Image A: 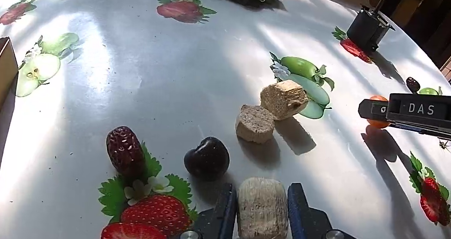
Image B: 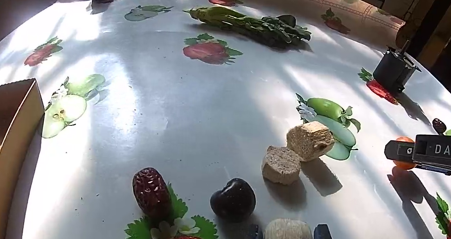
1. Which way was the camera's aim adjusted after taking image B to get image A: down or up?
Down.
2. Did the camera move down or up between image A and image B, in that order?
Up.
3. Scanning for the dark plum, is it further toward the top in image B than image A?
No.
